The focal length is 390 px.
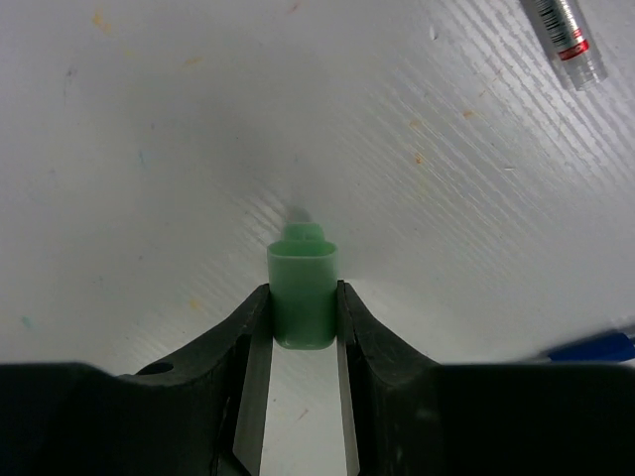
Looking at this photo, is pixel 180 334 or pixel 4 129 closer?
pixel 4 129

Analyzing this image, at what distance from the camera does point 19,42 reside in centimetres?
13.1

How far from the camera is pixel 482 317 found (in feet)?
0.53

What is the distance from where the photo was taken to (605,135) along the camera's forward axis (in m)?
0.13

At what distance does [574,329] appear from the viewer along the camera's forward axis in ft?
0.52

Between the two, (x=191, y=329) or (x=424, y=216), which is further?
(x=191, y=329)

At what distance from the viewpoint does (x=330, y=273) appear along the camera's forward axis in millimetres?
132

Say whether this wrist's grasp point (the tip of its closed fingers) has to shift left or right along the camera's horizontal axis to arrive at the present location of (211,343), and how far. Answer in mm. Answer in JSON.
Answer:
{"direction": "left", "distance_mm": 19}

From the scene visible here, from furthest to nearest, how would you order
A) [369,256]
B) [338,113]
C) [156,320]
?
[156,320] > [369,256] > [338,113]

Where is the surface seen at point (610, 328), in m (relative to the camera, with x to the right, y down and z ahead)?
(0.119, 0.036, 0.158)

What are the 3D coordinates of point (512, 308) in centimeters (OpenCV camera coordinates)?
(7.8, 2.8, 15.8)

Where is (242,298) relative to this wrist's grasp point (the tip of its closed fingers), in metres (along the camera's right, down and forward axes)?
(-0.027, 0.005, 0.017)

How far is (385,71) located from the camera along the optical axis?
0.415ft

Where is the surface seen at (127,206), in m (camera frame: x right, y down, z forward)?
(-0.075, -0.013, 0.153)

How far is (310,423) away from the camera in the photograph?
0.634 feet

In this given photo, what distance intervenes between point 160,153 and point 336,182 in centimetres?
6.6

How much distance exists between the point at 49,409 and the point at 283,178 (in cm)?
11.8

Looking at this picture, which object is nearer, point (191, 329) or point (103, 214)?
point (103, 214)

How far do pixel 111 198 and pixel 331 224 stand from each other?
0.284 feet

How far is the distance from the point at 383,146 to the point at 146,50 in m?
0.09

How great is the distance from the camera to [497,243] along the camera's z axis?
0.15 metres

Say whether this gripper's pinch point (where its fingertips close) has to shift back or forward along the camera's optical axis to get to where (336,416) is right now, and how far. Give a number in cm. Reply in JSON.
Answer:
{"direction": "forward", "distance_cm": 4.1}

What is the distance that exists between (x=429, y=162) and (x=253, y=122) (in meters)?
0.06

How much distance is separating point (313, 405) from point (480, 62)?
16.0 centimetres

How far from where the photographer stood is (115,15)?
125mm

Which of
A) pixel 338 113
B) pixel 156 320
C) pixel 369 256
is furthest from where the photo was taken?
pixel 156 320

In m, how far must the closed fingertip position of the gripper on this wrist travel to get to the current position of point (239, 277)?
0.03
